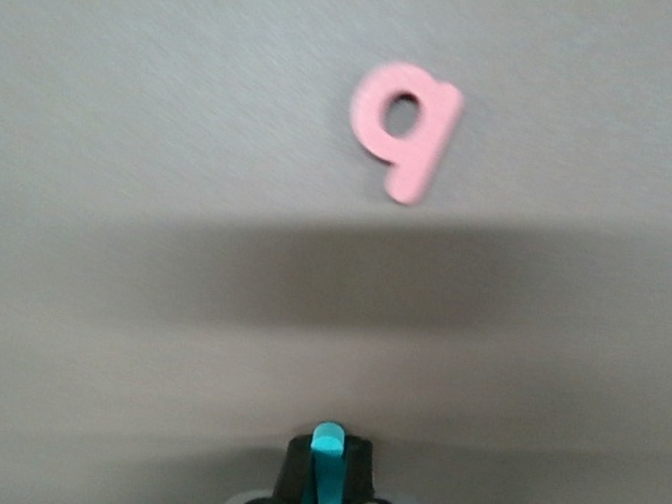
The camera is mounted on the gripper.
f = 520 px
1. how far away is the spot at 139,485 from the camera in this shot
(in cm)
16.1
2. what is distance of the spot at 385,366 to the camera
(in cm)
15.3
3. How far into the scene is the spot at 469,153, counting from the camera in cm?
14.4
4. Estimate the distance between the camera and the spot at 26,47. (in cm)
14.2
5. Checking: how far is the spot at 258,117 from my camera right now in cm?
14.4
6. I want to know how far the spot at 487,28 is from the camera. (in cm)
13.9
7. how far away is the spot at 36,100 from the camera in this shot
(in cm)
14.4
